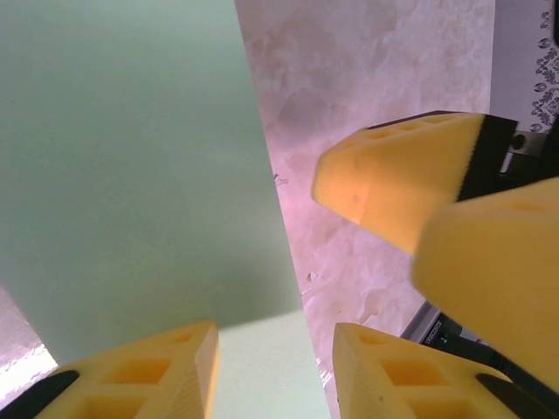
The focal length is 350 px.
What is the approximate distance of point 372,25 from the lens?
0.235 metres

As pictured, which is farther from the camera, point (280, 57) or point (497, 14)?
point (497, 14)

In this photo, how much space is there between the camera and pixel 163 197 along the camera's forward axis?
0.270 ft

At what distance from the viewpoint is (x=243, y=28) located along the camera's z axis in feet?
0.515

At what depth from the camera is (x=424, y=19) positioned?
0.959 ft

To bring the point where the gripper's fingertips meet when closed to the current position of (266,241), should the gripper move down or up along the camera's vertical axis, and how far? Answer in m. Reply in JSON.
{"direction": "up", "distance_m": 0.026}

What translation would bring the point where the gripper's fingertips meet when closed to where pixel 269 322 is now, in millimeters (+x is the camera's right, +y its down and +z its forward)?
(-2, -1, 10)

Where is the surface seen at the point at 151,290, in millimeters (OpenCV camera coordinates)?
(-31, 20, 86)

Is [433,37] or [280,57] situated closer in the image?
[280,57]

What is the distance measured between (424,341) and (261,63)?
0.364 m

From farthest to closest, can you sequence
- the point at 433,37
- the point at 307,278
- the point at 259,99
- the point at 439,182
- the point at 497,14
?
the point at 497,14 → the point at 433,37 → the point at 307,278 → the point at 259,99 → the point at 439,182

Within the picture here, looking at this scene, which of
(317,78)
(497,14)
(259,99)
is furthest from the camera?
(497,14)

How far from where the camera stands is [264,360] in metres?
0.106

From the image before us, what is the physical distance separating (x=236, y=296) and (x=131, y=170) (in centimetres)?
4.4

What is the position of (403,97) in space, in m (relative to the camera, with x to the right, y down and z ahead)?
(0.107, -0.096, 0.283)

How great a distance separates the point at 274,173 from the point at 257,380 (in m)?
0.107

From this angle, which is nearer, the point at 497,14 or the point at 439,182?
the point at 439,182

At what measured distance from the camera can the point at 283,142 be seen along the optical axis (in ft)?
0.614

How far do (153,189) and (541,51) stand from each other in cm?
62.4

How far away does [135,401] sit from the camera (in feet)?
0.189

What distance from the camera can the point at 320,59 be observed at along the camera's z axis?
20.0cm

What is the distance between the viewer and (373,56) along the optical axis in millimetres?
241

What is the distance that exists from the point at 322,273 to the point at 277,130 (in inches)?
4.07

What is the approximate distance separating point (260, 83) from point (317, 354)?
0.603 ft

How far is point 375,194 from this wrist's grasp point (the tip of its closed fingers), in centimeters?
5.3

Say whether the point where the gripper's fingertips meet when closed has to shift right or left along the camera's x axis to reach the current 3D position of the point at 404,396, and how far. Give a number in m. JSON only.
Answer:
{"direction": "right", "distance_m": 0.021}

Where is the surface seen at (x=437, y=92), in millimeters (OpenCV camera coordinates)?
(160, -118, 334)
